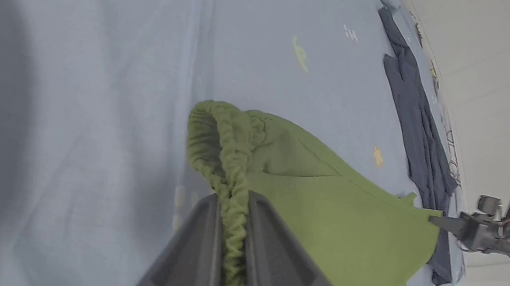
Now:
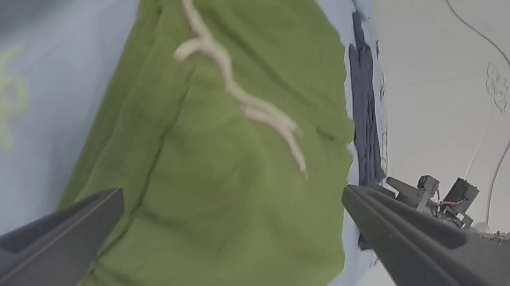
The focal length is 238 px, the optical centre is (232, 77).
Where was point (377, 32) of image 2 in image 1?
[413, 14]
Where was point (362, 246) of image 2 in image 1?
[436, 282]
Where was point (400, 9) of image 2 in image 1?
out of view
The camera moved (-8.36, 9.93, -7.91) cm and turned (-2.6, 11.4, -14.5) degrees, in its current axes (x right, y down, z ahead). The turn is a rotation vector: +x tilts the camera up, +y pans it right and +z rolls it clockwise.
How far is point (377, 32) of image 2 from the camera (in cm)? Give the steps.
Match in image 1: (413, 14)
Lens distortion: too large to triangulate
Depth ≈ 117.8 cm
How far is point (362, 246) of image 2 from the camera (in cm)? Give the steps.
Match in image 1: (436, 282)
Lens distortion: too large to triangulate
Depth ≈ 51.3 cm
